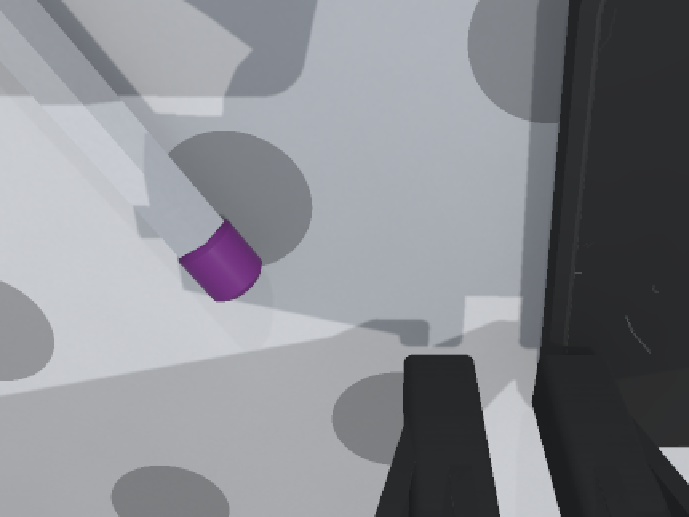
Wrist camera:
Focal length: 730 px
**Question:** Camera-to-pencil at (47, 63) range, in cm? A rough figure will do.
**Answer:** ~8 centimeters

**Question:** How much farther into the scene does pixel (215, 452) lie than pixel (242, 140), in cm? A rough figure will do.
**Answer:** ~3 centimeters

**Question:** Pick the nearer of pixel (61, 364) and pixel (603, 138).
**Answer:** Pixel (603, 138)

**Question:** How far from the camera would you say pixel (179, 191) is, in cm? A rough figure will do.
**Answer:** ~9 centimeters

**Question:** Could you tell me how far apart pixel (215, 452) and the pencil at (47, 63) really are, in cm? A rough figure will do.
**Answer:** ~7 centimeters

**Question:** Tell me the distance from the viewpoint to pixel (515, 114). In cm, please. A rough figure will do.
**Answer:** ~9 centimeters

